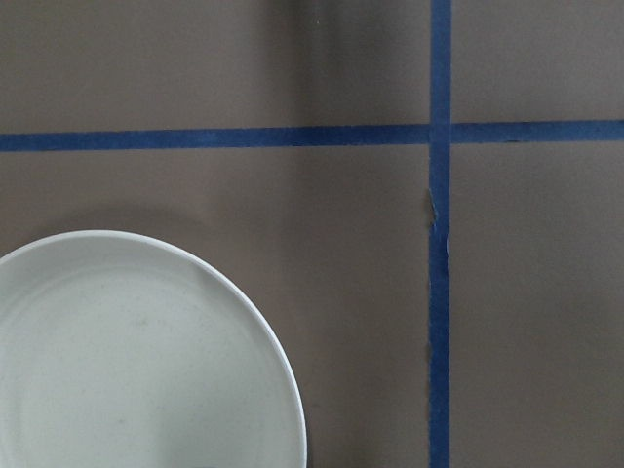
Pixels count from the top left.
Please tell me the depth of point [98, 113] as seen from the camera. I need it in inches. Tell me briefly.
Looking through the camera, point [98, 113] is about 9.7 in away.
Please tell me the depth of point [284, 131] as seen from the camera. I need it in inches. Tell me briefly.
Looking through the camera, point [284, 131] is about 9.3 in away.
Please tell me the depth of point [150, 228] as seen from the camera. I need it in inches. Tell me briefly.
Looking through the camera, point [150, 228] is about 9.7 in away.
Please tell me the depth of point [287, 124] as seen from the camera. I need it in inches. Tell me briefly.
Looking through the camera, point [287, 124] is about 9.3 in away.
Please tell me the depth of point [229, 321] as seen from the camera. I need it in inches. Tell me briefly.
Looking through the camera, point [229, 321] is about 9.1 in away.
